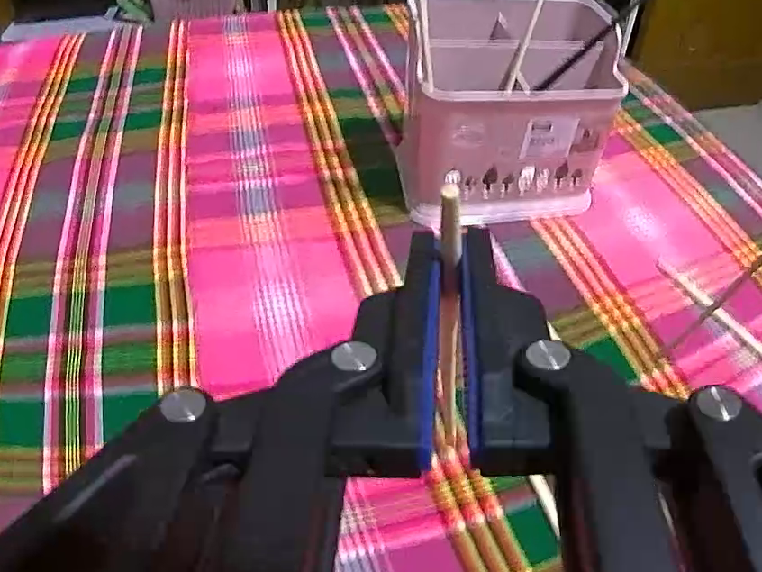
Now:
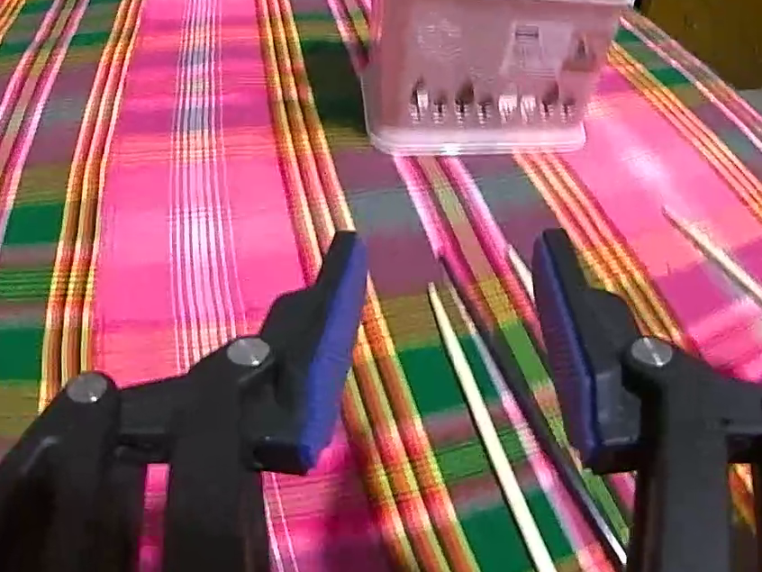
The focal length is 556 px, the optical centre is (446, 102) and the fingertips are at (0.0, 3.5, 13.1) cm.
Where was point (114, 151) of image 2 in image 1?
[190, 235]
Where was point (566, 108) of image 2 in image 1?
[574, 179]
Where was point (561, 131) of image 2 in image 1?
[571, 198]
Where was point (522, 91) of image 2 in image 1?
[538, 168]
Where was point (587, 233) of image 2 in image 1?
[594, 287]
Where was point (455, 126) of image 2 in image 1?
[482, 201]
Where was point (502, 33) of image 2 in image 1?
[520, 128]
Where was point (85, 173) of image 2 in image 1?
[167, 257]
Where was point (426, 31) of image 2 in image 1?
[457, 131]
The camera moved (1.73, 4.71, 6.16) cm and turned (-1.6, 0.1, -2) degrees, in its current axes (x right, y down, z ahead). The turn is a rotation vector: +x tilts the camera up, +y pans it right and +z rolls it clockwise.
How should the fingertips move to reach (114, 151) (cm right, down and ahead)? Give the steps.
Match in image 1: (190, 235)
Lens distortion: too large to triangulate
Estimated depth ~ 29.0 cm
Right of the camera ~ -19.9 cm
Down from the camera ~ 2.9 cm
From the fingertips = (right, down, depth) - fingertips = (-19.9, 2.9, 29.0) - (0.0, 3.5, 13.1) = (-19.9, -0.6, 15.9) cm
Between the fingers? no
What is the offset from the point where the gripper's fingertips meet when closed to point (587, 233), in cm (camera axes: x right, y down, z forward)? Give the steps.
Match in image 1: (594, 287)
Lens distortion: too large to triangulate
Estimated depth ~ 29.9 cm
Right of the camera ~ 7.9 cm
Down from the camera ~ 7.3 cm
From the fingertips = (right, down, depth) - fingertips = (7.9, 7.3, 29.9) - (0.0, 3.5, 13.1) = (7.9, 3.8, 16.8) cm
Between the fingers? no
